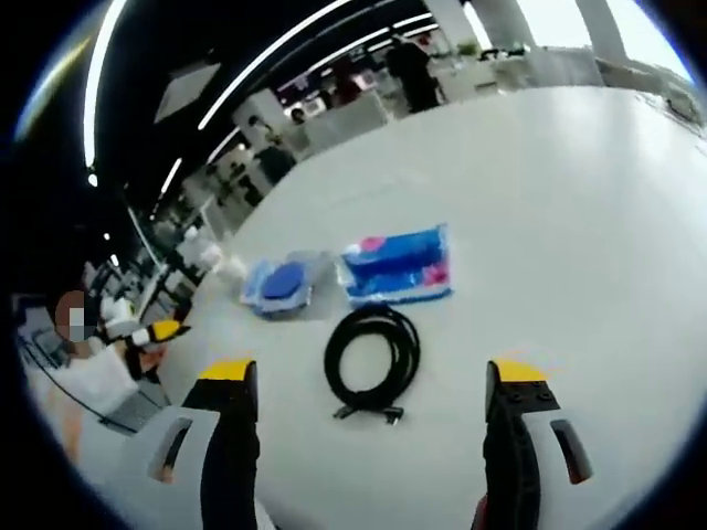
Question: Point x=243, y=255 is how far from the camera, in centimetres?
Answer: About 64.8 centimeters.

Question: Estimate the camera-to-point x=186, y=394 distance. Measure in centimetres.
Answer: About 33.3 centimeters.

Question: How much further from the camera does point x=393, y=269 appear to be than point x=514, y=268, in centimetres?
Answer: About 7.4 centimeters.

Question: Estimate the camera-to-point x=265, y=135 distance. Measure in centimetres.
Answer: About 329.4 centimeters.

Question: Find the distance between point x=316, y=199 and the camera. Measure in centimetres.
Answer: About 64.3 centimeters.

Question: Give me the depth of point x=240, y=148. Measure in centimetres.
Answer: About 365.4 centimeters.

